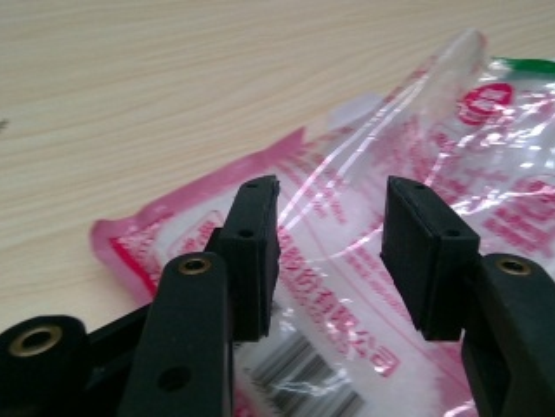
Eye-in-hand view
Query: Given the spot at pixel [287, 117] and the spot at pixel [384, 54], return the one closer to the camera.
Result: spot at pixel [287, 117]
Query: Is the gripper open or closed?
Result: The gripper is open.
Query: what is distance of the spot at pixel [505, 92] to the camera
I need it in m. Just the number.
Result: 0.160
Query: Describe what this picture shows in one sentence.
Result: Two black gripper fingers are held over a clear plastic package with pink printing and a barcode, lying on a pale wood-grain surface.
Query: Out of the bag located at [460, 174] and the spot at pixel [174, 77], which one is the farther away?
Result: spot at pixel [174, 77]
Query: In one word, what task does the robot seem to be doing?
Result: Grasping
